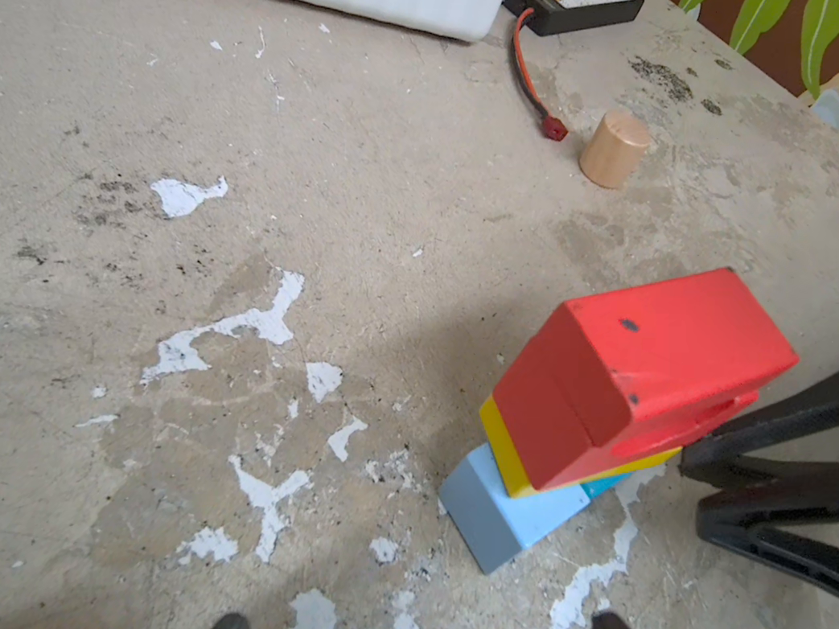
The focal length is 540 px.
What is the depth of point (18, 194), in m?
0.203
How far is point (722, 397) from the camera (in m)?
0.129
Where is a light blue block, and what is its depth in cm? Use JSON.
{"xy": [501, 524], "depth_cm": 15.8}
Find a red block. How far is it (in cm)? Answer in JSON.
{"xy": [641, 363], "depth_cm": 11.8}
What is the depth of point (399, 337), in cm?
21.7
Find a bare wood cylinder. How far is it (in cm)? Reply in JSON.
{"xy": [619, 142], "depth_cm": 30.0}
